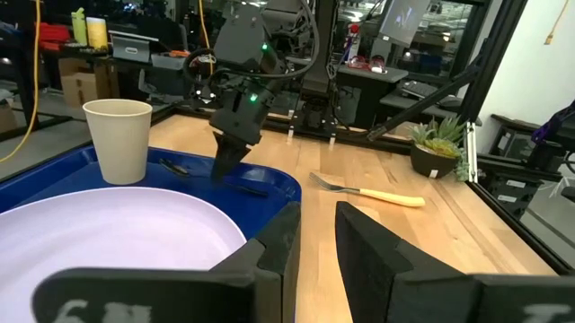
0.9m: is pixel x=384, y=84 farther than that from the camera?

Yes

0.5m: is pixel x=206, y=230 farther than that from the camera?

No

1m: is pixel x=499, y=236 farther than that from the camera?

No

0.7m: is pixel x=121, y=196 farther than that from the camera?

No

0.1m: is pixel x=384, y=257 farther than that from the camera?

No

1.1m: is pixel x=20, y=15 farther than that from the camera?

Yes

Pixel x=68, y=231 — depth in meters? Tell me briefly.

The z-distance from the camera to pixel x=68, y=231 is 0.313m.

